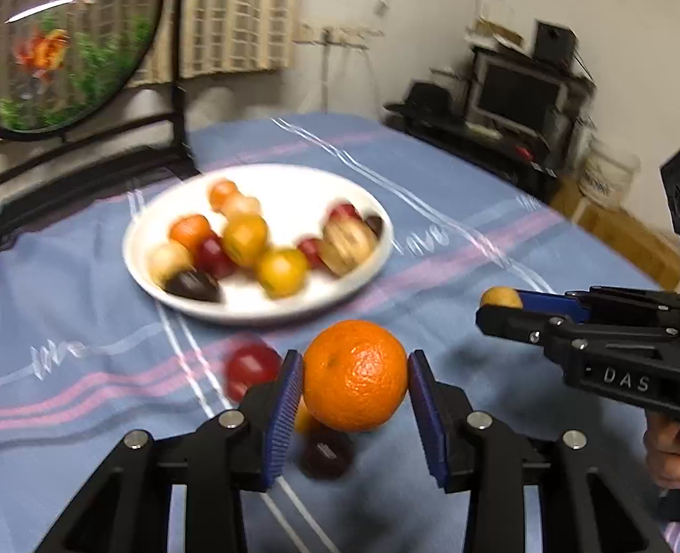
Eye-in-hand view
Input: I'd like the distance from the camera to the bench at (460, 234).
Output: 13.8 in.
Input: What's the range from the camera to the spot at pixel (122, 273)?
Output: 10.2 in.
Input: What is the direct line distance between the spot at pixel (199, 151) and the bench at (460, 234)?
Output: 16.9 in.
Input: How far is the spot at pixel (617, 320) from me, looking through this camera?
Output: 5.4 in.
